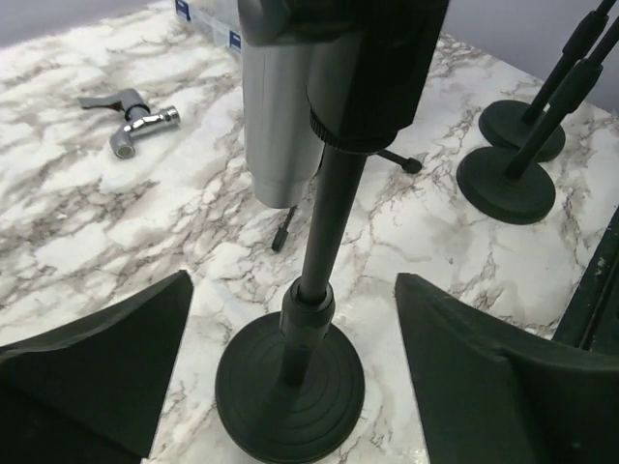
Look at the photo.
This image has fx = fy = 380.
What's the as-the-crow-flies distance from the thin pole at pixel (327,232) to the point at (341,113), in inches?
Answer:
around 1.7 in
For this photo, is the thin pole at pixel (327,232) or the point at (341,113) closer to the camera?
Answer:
the point at (341,113)
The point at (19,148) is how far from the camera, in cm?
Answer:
around 39.1 cm
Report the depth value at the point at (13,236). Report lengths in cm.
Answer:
around 33.0 cm
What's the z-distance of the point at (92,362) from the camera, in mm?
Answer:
around 77 mm
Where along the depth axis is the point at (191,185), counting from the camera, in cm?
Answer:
around 38.6 cm
